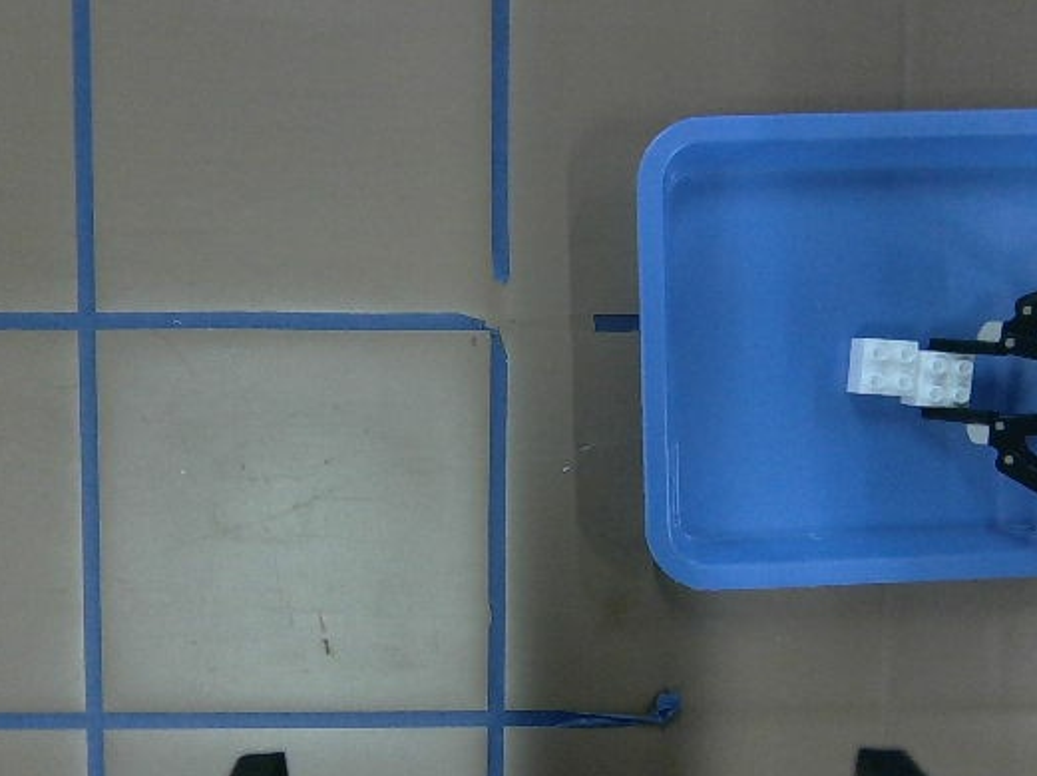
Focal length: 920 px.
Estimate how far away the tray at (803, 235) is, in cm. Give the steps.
Physical size: about 26.3 cm
Edges: (885, 113), (896, 580)
Apparent size = sqrt((896 - 885)^2 + (580 - 113)^2) = 467 px
Depth = focal length * physical size / apparent size = 920 * 26.3 / 467 = 51.8 cm
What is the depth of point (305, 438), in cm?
54.6
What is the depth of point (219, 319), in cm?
54.0
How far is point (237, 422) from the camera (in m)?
0.544
